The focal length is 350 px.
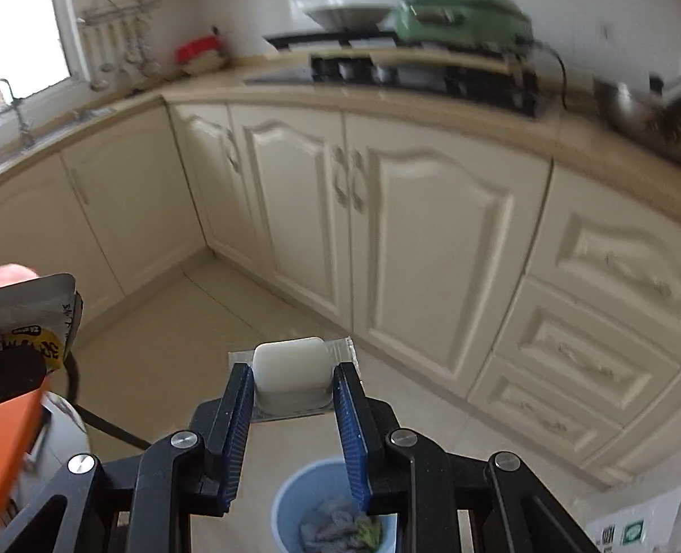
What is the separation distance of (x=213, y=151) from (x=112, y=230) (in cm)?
49.8

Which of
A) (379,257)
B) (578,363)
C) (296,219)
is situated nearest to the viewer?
(578,363)

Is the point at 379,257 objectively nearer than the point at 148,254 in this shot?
Yes

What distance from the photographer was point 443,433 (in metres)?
0.901

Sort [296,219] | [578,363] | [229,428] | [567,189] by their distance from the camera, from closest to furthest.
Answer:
[229,428] < [567,189] < [578,363] < [296,219]

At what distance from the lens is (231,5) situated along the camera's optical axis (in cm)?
124.2

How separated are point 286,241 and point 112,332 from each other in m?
0.840

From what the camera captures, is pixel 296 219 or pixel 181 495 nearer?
pixel 181 495

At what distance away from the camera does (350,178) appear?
2.437 ft

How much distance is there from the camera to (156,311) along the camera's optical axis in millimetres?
1290

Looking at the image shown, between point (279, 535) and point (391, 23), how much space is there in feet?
4.053

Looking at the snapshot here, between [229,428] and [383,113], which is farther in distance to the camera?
[383,113]

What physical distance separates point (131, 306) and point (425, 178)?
1.259m

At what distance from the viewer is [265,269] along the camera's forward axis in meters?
1.245

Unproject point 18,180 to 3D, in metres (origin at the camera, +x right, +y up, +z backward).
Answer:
(-1.002, 0.321, -0.716)

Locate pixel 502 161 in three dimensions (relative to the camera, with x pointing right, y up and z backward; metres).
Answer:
(0.267, 0.183, -0.498)

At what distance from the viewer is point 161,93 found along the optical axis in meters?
1.049

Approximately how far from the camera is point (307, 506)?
0.688 m

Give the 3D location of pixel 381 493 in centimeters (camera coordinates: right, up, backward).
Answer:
(1.1, -4.8, -6.6)

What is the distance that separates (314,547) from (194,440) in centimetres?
81.3

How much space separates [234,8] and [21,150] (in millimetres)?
1174

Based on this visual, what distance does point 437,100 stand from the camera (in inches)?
21.61

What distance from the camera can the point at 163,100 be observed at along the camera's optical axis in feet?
3.383
